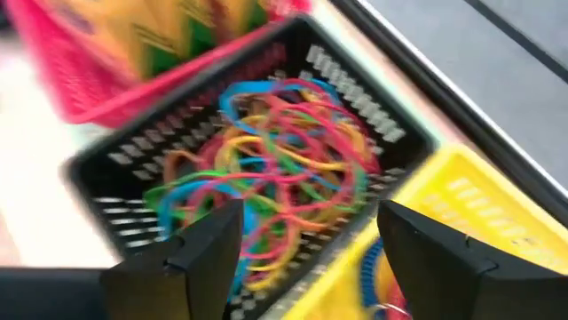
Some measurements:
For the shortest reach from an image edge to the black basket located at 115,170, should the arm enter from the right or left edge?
left
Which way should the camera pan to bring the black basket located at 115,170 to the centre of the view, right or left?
left
